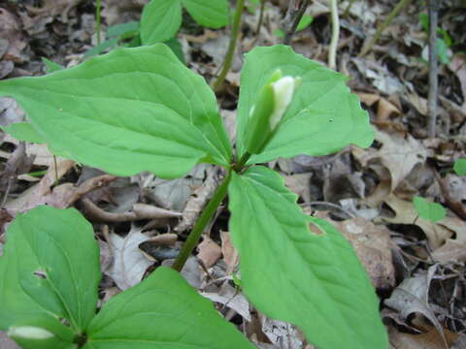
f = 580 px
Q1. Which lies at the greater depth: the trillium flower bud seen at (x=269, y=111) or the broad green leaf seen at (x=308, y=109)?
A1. The broad green leaf.

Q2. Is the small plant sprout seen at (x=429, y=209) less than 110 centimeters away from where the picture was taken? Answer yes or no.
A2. Yes.

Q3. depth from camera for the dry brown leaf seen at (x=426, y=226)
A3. About 49.3 centimeters.

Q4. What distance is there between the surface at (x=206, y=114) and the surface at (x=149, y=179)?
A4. About 15.6 centimeters.

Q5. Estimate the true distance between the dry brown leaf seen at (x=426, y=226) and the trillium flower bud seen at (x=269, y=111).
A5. About 26.2 centimeters.

